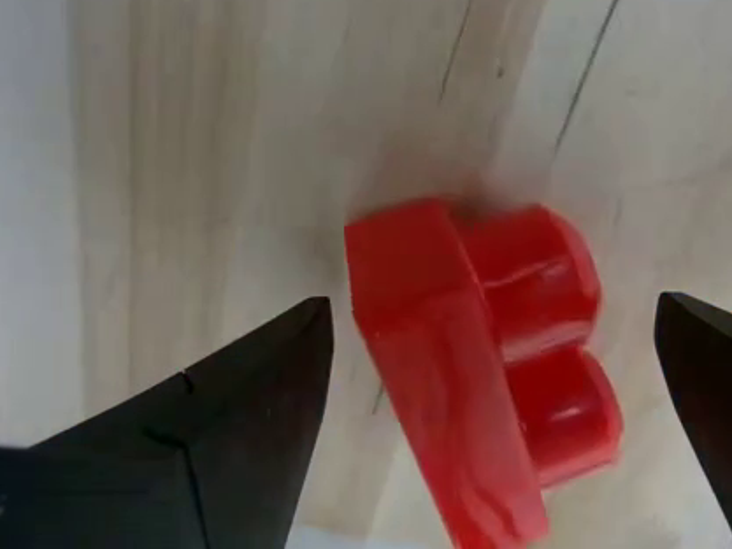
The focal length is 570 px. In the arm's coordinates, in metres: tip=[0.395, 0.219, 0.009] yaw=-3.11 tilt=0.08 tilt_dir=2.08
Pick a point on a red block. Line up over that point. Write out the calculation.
Red block: pixel (483, 363)
Where the gripper would land: (508, 326)
Offset right in the picture ≈ -0.007 m
Offset up in the picture ≈ 0.008 m (measured parallel to the ground, though from here the point appears below the landing spot)
Picture right, in the arm's axes = (cos(yaw), sin(yaw)) = (cos(-3.11), sin(-3.11)) = (-1.000, -0.032)
Picture up, in the arm's axes = (-sin(yaw), cos(yaw)) = (0.032, -1.000)
Move = offset right * picture right + offset up * picture up = -0.007 * (-1.000, -0.032) + 0.008 * (0.032, -1.000) = (0.007, -0.008) m
New position = tip + move = (0.395, 0.219) + (0.007, -0.008) = (0.402, 0.211) m
Distance to move = sqrt(0.007^2 + (-0.008)^2) = 0.011 m
Lined up before the move (within 0.02 m)? 0.011 < 0.02, so yes
